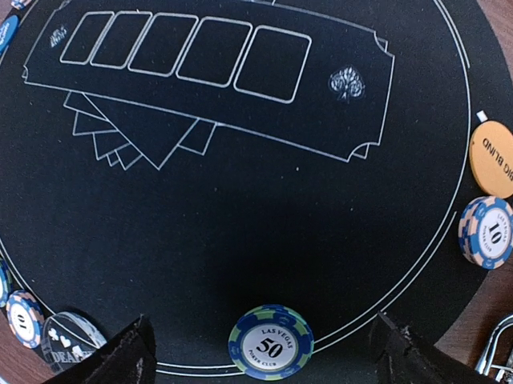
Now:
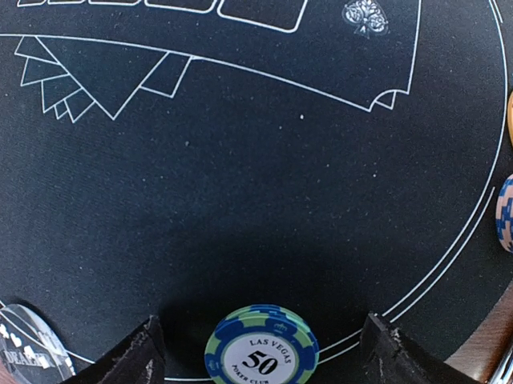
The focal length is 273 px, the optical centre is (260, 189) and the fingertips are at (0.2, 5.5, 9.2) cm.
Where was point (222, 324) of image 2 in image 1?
[242, 318]
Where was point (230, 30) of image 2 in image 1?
[244, 102]
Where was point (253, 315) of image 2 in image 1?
[264, 311]
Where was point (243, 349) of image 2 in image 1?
[257, 337]
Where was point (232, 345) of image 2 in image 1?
[249, 333]
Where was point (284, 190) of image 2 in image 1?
[285, 222]
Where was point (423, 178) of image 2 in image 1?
[391, 209]
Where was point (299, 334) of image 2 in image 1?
[298, 325]
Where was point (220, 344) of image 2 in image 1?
[240, 333]
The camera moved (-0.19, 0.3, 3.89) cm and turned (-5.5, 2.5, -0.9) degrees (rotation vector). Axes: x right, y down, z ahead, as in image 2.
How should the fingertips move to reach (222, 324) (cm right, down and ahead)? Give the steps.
In image 1: (242, 318)
Lens distortion: large, but it mostly cancels out here
Corrected for the turn = (242, 318) rotated by (5.5, -2.5, 0.9) degrees = (229, 287)
Parallax in y = 287 - 324 = -37 px
Pixels from centre = 287 - 189 = 98 px
Depth = (focal length · move down - pixels from centre · move ahead) / parallax = (273 · 0.3 - 98 · 3.89) / (-37) = (81.9 - 381.22) / (-37) = -299.32 / (-37) = 8.1 cm
Right of the camera ≈ -1.2 cm
Down from the camera ≈ 4.4 cm
From the fingertips = (right, down, depth) - fingertips = (-1.2, 4.4, 8.1) - (0.2, 5.5, 9.2) = (-1.4, -1.1, -1.1) cm
Is that point where the fingertips would close? maybe
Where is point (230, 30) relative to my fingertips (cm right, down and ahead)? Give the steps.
In image 1: (244, 102)
Lens distortion: too large to triangulate
Depth by eye ≈ 9.3 cm
Right of the camera ≈ -1.2 cm
Down from the camera ≈ -6.2 cm
From the fingertips = (right, down, depth) - fingertips = (-1.2, -6.2, 9.3) - (0.2, 5.5, 9.2) = (-1.4, -11.7, 0.1) cm
Is that point where the fingertips would close? no
